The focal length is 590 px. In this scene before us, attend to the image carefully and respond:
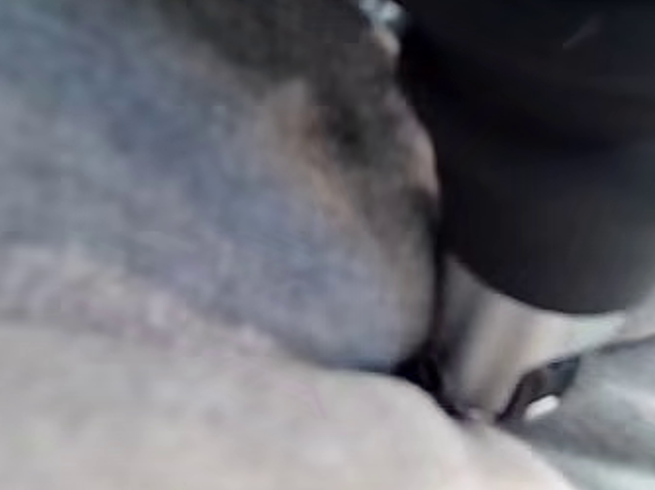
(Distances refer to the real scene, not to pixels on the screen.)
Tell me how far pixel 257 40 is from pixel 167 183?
0.022 meters

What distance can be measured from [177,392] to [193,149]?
27 mm

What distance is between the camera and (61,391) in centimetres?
5.9

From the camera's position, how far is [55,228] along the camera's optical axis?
0.061 metres

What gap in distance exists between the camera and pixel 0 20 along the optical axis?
0.200ft

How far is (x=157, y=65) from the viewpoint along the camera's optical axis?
0.067 metres

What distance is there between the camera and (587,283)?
0.069 metres

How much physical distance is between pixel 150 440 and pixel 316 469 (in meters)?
0.019

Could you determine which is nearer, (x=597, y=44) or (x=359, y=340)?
(x=597, y=44)

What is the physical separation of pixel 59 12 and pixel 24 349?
36mm

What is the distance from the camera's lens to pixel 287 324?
0.072m

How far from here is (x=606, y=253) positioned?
0.214ft

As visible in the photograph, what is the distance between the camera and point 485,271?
0.071m

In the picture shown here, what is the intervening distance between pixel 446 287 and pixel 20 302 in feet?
0.160

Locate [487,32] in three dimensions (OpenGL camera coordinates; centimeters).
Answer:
(1.4, 1.9, -5.3)

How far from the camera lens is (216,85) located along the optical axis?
7.0 centimetres

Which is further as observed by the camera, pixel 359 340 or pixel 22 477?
pixel 359 340

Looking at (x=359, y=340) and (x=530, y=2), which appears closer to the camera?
(x=530, y=2)

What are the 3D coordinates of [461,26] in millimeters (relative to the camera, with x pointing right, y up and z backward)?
(13, 20, -54)

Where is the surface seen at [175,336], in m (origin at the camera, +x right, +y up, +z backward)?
(-0.017, -0.010, -0.067)
